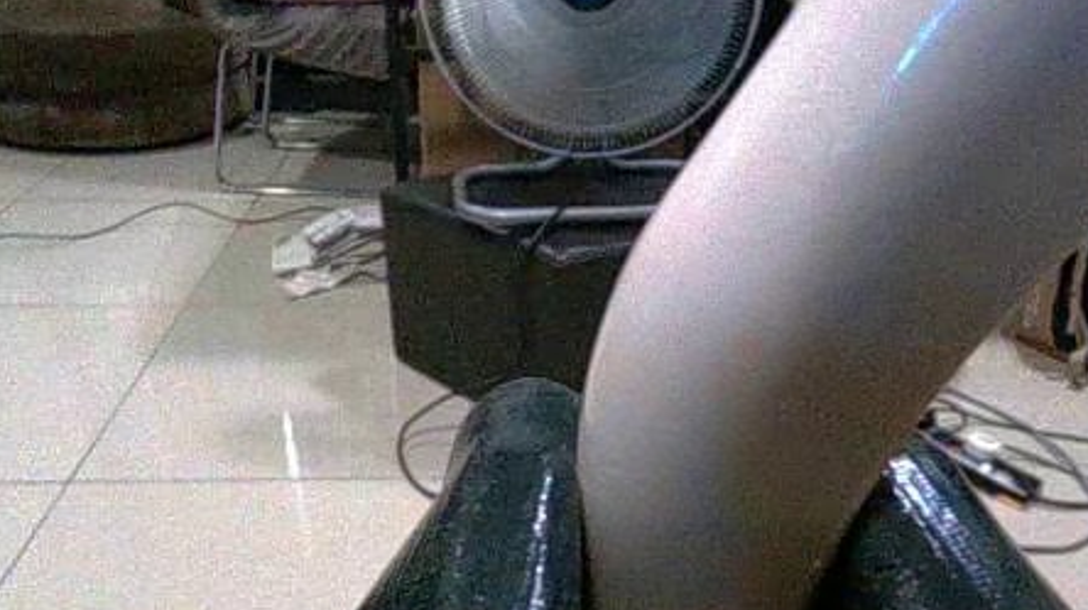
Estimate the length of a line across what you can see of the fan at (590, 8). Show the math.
Physical size ~ 42.4 cm
Opposite edges: (423, 16), (760, 1)
Size in the image = sqrt((760 - 423)**2 + (16 - 1)**2) = 337 px
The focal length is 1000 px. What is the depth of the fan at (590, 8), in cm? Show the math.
Distance = focal length * physical size / size in the image = 1000 * 42.4 / 337 = 125.8 cm
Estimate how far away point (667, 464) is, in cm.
6.5
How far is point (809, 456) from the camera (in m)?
0.063
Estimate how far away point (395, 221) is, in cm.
141.3
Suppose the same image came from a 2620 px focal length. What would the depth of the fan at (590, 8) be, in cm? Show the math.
Distance = focal length * physical size / size in the image = 2620 * 42.4 / 337 = 329.6 cm
